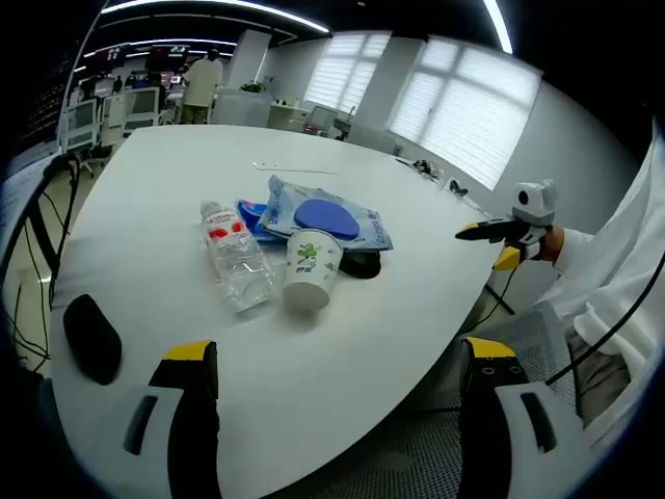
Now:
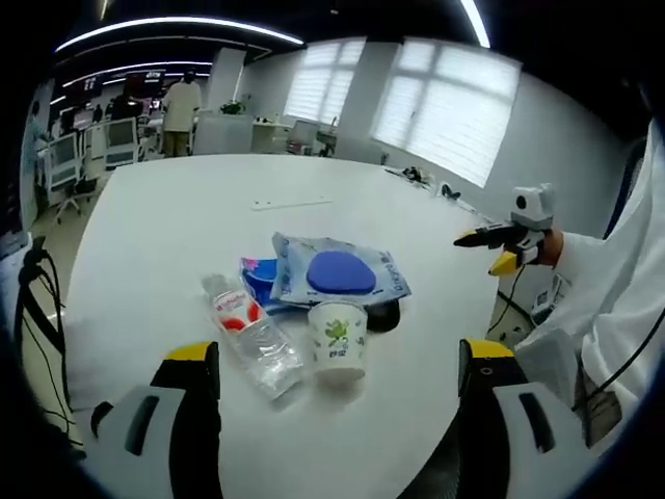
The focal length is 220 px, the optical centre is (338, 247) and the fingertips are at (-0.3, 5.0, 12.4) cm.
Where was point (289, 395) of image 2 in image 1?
[254, 311]
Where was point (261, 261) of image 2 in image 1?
[257, 204]
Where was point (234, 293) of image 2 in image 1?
[225, 212]
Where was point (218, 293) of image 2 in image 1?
[212, 214]
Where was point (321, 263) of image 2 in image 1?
[310, 207]
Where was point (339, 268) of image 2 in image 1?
[325, 214]
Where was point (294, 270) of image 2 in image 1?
[284, 207]
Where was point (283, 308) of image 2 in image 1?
[268, 240]
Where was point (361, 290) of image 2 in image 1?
[343, 235]
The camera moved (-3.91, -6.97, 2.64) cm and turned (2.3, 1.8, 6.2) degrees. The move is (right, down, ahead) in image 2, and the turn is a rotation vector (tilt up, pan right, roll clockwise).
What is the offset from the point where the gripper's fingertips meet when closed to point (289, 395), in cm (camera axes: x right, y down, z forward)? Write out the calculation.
Same point in image 1: (254, 311)
Lens distortion: too large to triangulate
Depth ≈ 19.4 cm
Right of the camera ≈ -5.4 cm
Down from the camera ≈ 16.0 cm
From the fingertips = (right, down, depth) − fingertips = (-5.4, 16.0, 19.4) − (-0.3, 5.0, 12.4) = (-5.1, 11.0, 7.0) cm
Between the fingers? no
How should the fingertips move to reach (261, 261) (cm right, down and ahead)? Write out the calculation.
Same point in image 1: (257, 204)
Lens distortion: too large to triangulate
Depth ≈ 35.6 cm
Right of the camera ≈ -13.2 cm
Down from the camera ≈ 2.3 cm
From the fingertips = (right, down, depth) − fingertips = (-13.2, 2.3, 35.6) − (-0.3, 5.0, 12.4) = (-12.9, -2.7, 23.2) cm
Between the fingers? no
